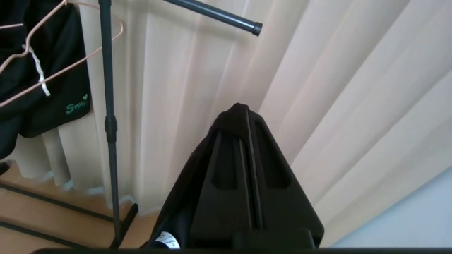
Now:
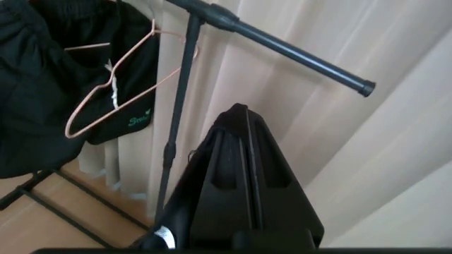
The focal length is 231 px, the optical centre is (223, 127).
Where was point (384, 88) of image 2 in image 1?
[286, 37]
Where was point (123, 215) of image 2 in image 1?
[82, 212]
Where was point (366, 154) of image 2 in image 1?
[286, 99]
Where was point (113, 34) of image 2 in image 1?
[24, 13]
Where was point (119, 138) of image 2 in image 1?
[60, 130]
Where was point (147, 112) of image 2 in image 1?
[84, 97]
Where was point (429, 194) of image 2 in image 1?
[337, 124]
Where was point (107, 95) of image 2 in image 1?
[34, 79]
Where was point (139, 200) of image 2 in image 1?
[97, 194]
